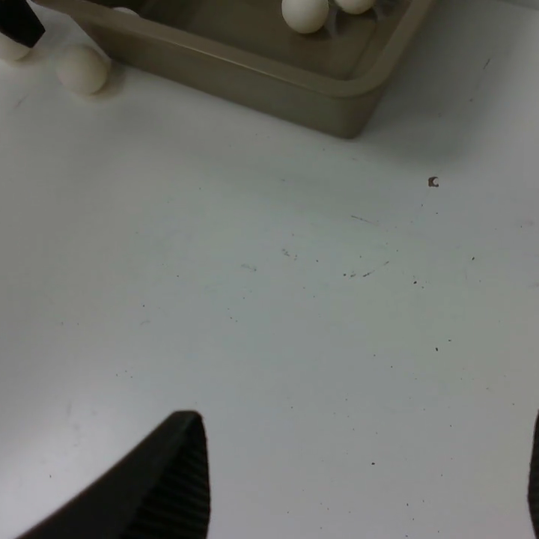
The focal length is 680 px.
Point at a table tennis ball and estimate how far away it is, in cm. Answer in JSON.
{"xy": [2, 46], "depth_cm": 58.9}
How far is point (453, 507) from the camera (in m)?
0.416
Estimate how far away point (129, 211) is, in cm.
52.6
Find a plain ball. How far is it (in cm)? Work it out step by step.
Pixel: (81, 66)
Edge pixels: (65, 87), (98, 53)
Apparent span = √((98 − 65)² + (87 − 53)²) = 47 px
Real span ≈ 4.0 cm
Depth = focal length × real span / apparent span = 680 × 4.0 / 47 = 57.9 cm
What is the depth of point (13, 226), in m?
0.525
